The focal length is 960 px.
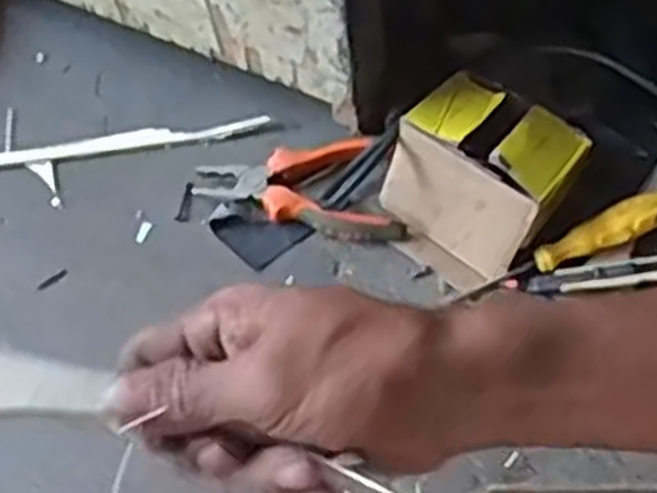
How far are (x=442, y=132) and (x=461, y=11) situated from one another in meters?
0.145

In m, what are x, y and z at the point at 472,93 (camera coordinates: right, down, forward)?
(0.106, -0.113, 0.704)

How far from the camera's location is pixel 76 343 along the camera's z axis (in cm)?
68.3

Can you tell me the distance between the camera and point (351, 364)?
1.039ft

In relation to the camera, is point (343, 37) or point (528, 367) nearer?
point (528, 367)

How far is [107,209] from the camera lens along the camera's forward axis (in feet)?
2.403

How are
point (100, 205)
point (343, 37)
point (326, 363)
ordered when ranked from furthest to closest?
1. point (100, 205)
2. point (343, 37)
3. point (326, 363)

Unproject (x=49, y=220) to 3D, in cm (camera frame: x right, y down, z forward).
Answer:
(-21.1, -2.0, 72.7)

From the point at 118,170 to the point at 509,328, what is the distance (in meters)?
0.480

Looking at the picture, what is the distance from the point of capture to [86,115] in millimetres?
771

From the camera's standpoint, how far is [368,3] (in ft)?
2.097

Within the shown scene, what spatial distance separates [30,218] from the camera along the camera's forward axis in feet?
2.385

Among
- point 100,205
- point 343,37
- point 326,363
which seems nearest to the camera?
point 326,363

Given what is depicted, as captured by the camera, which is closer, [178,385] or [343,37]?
[178,385]

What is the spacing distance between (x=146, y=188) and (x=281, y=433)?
446 mm

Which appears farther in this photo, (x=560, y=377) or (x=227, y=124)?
(x=227, y=124)

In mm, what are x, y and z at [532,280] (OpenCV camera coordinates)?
(147, 25, 684)

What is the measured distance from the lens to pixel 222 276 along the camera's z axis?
2.316 feet

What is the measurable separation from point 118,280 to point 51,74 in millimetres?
200

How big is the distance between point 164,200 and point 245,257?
7.9 cm

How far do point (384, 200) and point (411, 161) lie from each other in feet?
0.149

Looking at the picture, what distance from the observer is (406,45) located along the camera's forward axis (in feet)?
2.526

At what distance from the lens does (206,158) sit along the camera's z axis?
741 mm
